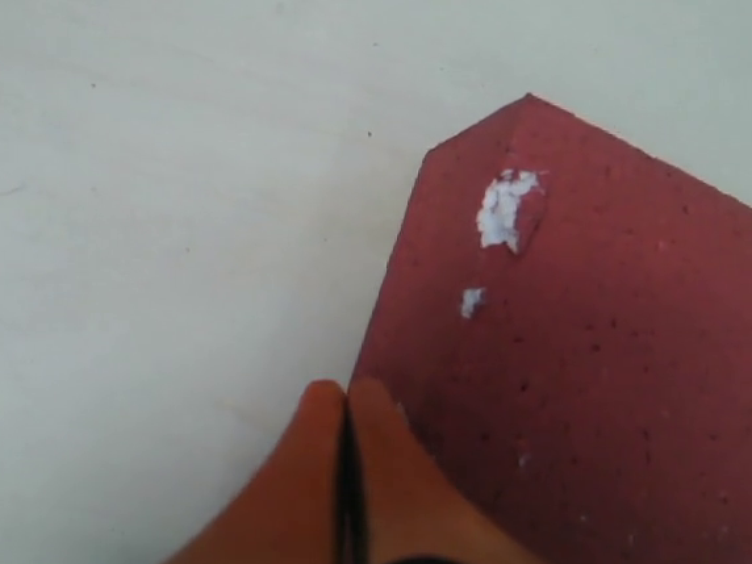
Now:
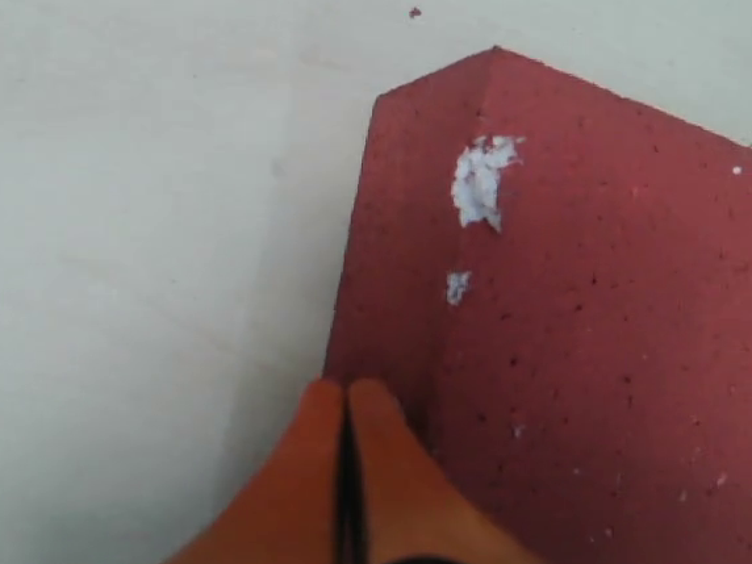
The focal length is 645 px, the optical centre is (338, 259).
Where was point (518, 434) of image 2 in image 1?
moved
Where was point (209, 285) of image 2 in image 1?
hidden
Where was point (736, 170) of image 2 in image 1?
out of view
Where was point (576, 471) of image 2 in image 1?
moved
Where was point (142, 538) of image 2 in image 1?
out of view
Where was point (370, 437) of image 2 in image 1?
on the gripper
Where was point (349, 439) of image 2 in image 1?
on the gripper
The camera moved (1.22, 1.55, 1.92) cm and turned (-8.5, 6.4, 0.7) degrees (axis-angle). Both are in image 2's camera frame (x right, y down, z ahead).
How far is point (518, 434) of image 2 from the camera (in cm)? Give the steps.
In image 1: it moved, so can't triangulate
Estimated depth ≈ 11.5 cm
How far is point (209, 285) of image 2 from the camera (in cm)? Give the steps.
In image 1: hidden, so can't triangulate
Estimated depth ≈ 14.8 cm
